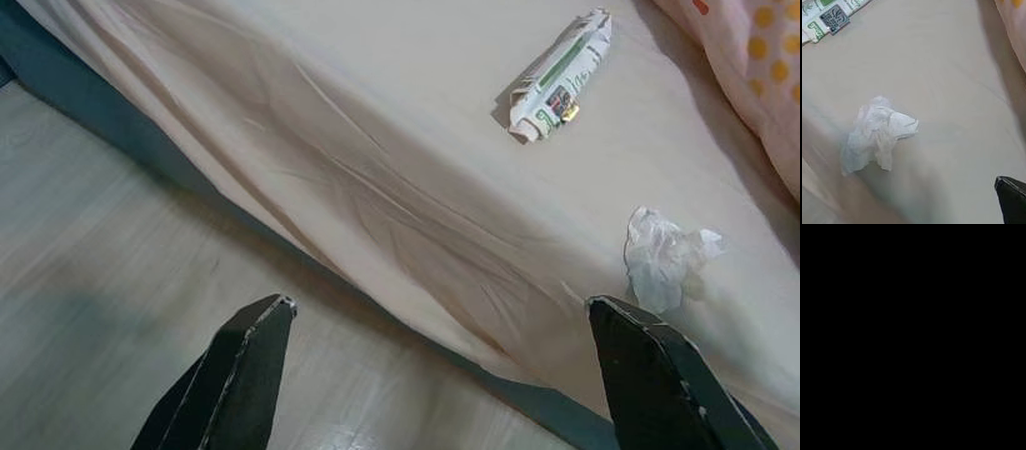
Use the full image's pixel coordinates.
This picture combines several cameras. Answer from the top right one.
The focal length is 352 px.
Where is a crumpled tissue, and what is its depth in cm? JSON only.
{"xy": [879, 136], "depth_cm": 30.3}
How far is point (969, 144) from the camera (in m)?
0.314
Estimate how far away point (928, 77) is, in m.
0.339
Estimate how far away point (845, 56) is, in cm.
35.6
